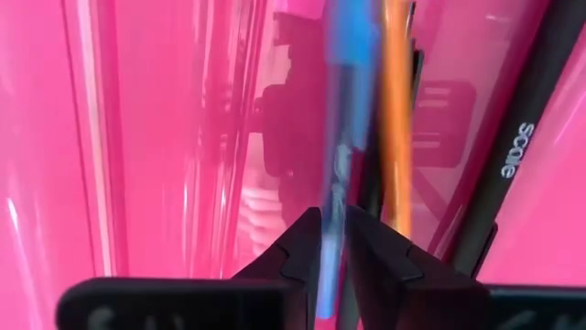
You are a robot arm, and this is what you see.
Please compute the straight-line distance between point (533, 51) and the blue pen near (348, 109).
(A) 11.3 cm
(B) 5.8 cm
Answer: B
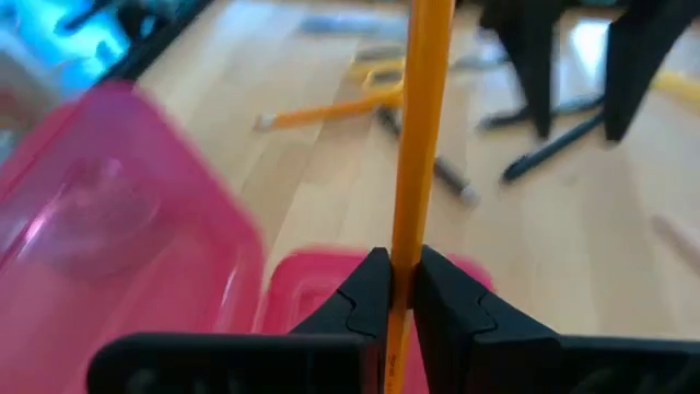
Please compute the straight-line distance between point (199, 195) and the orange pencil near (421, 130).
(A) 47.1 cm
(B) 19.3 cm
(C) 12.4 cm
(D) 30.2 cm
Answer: C
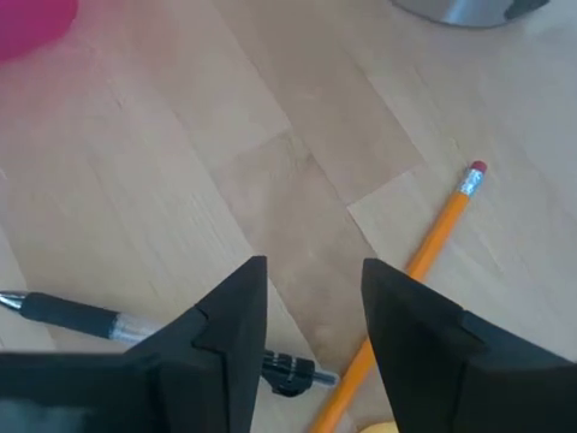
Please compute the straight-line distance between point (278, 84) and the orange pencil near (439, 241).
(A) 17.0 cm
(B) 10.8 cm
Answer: B
